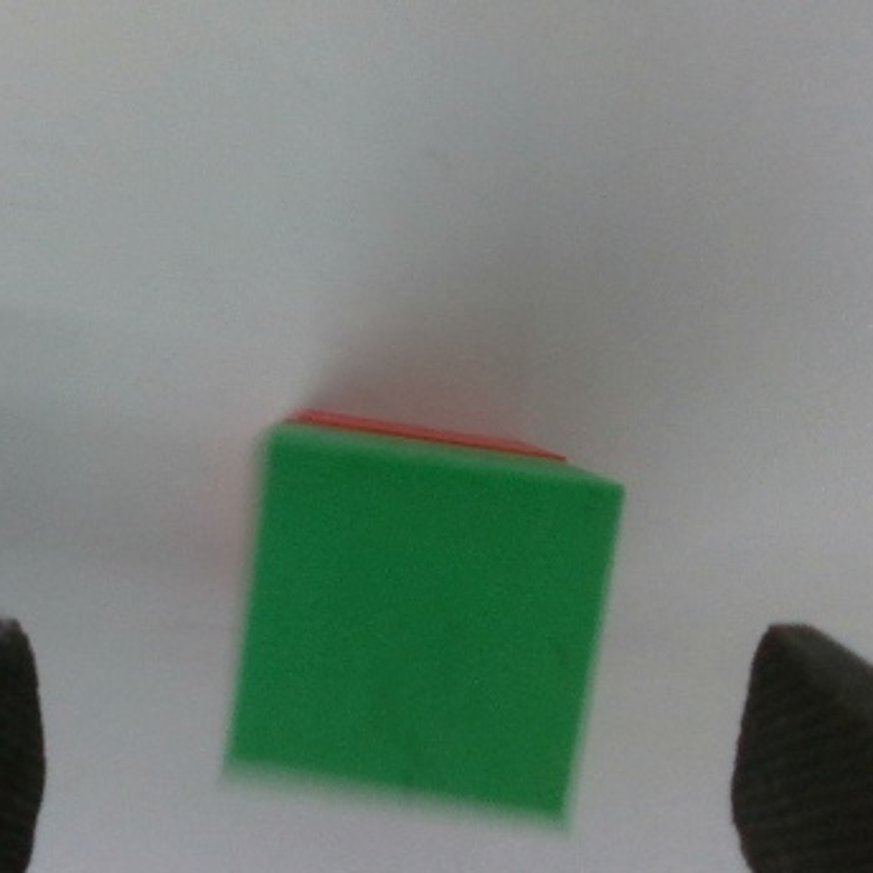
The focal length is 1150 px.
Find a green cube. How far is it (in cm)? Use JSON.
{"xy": [437, 544], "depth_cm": 16.6}
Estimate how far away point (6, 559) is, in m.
0.267
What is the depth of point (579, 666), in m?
0.167
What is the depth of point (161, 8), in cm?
25.5
